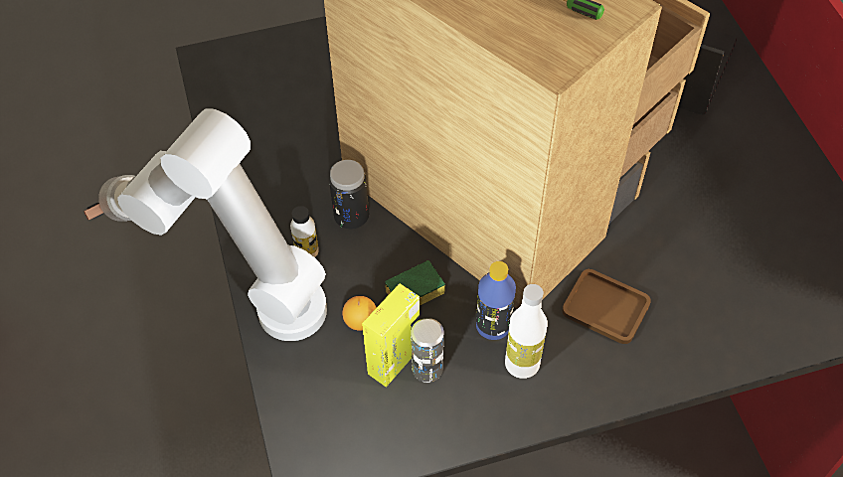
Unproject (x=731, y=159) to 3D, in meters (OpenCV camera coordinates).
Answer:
(0.607, -0.155, 2.030)

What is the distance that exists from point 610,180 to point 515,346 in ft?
1.07

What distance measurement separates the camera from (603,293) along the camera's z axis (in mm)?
1855

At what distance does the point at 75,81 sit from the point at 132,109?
24.4 centimetres

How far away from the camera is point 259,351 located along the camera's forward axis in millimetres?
1797

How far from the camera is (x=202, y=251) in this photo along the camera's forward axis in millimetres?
3035

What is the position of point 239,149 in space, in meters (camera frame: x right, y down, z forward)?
(-0.273, -0.133, 1.547)

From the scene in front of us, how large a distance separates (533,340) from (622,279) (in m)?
0.30

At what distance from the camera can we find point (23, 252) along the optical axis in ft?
9.97

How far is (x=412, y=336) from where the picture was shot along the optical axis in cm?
166.3

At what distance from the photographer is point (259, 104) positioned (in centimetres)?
212.1

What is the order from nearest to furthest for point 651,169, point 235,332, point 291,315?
point 291,315 < point 651,169 < point 235,332

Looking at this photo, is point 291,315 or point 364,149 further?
point 364,149

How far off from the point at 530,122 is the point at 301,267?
50.4 centimetres

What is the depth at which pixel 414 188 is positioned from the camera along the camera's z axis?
6.007ft

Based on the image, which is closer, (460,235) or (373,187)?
(460,235)

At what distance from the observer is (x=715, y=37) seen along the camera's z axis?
2204 millimetres
